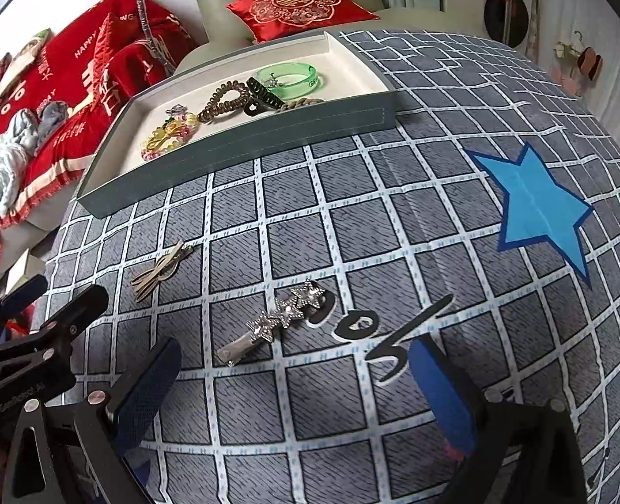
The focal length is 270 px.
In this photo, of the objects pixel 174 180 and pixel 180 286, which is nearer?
pixel 180 286

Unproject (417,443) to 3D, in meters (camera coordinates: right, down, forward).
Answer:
(0.051, 0.087, 0.095)

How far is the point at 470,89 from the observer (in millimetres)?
221

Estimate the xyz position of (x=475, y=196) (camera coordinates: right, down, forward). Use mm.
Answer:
(111, -38, 155)

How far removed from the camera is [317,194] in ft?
0.566

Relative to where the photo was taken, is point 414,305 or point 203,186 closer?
point 414,305

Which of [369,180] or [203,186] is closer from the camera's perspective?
[369,180]

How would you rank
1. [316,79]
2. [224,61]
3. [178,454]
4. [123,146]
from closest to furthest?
[178,454] → [316,79] → [123,146] → [224,61]

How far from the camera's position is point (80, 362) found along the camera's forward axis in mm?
139

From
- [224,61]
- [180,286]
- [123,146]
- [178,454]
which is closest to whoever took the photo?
[178,454]

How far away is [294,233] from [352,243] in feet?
0.113

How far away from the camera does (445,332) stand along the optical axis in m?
0.119

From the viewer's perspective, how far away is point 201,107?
26.3cm

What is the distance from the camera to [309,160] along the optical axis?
189mm

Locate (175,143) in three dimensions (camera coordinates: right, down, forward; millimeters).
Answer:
(-126, -105, 220)

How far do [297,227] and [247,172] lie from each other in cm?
6.7

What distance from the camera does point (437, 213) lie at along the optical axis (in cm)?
15.3

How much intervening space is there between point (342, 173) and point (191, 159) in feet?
0.371

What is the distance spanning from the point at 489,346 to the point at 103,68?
3.443 ft

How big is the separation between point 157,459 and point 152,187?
0.203m

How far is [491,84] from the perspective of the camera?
8.62 inches

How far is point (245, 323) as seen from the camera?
138mm

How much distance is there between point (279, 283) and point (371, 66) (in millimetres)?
204
